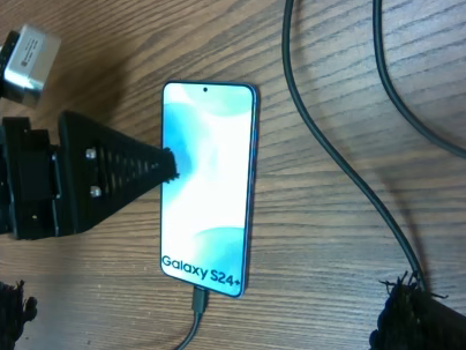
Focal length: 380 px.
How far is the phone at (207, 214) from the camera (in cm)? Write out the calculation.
True size ≈ 15.7 cm
Opposite edges: (206, 287), (210, 82)
Size in pixels = √((210 - 206)² + (287 - 82)²) = 205 px
Depth = focal length × true size / size in pixels = 380 × 15.7 / 205 = 29.1 cm
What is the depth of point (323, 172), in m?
0.24
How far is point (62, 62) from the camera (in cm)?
33.6
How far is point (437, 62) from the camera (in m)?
0.20
